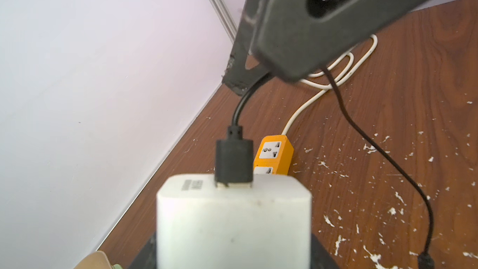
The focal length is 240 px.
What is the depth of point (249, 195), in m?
0.07
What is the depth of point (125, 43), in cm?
58.6
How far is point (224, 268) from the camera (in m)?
0.07
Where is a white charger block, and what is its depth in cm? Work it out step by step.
Pixel: (234, 236)
Edge pixels: (156, 234), (310, 234)
Span in pixels = 310 - 156 = 154 px
Real span ≈ 4.4 cm
Depth = focal length · real span / span in pixels = 240 · 4.4 / 154 = 6.9 cm
